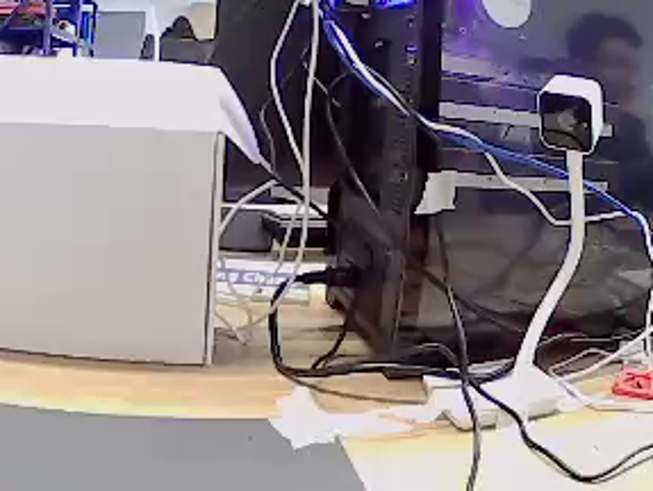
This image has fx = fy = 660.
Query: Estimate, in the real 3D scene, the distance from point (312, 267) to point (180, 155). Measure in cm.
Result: Best guess: 36.7 centimeters.
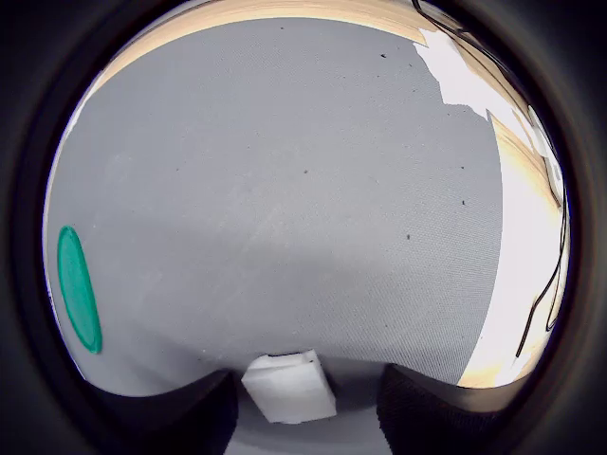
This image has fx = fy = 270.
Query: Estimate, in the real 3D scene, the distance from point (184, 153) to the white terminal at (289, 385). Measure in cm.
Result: Best guess: 8.3 centimeters.
